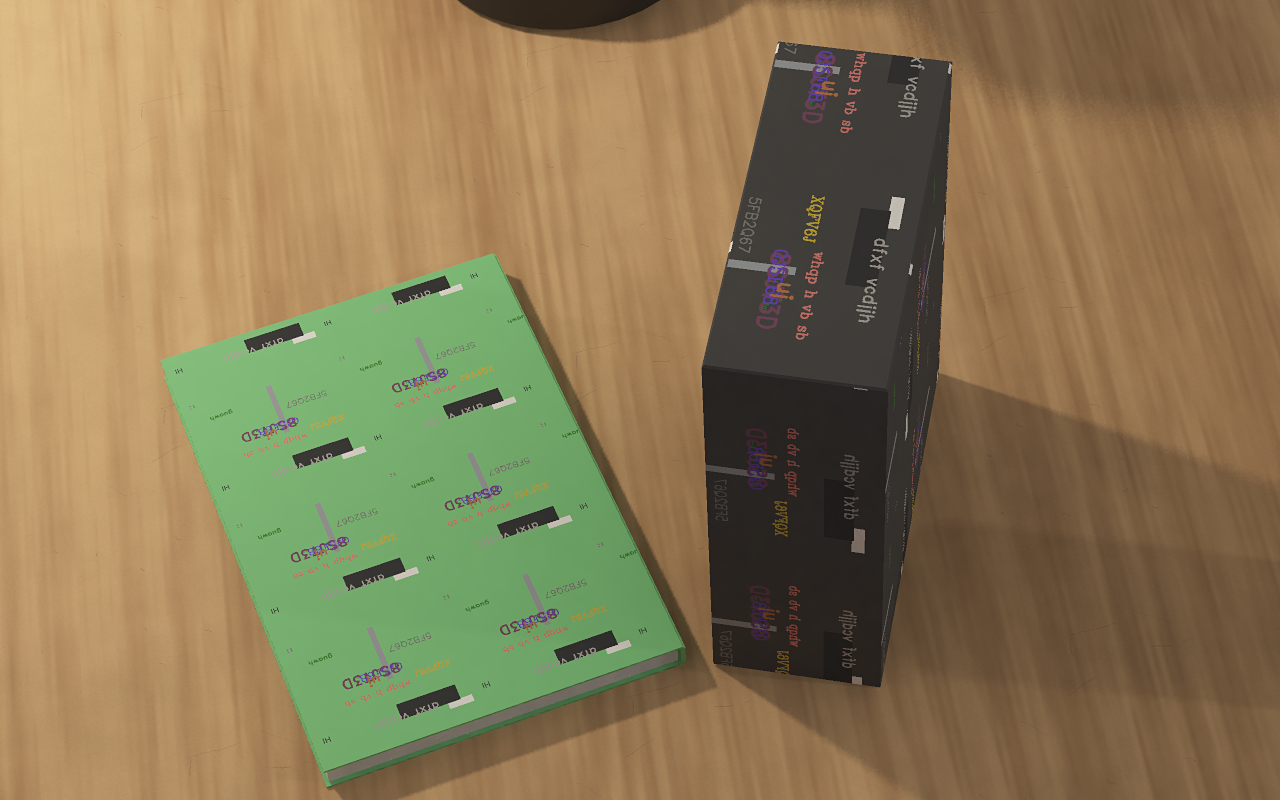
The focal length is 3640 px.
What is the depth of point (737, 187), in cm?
154.8
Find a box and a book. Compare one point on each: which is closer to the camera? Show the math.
Box: at (825, 361), depth ~ 125.2 cm
Book: at (418, 519), depth ~ 143.3 cm
Depths: 125.2 < 143.3
Closer: box
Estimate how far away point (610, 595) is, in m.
1.407
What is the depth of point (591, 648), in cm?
139.3
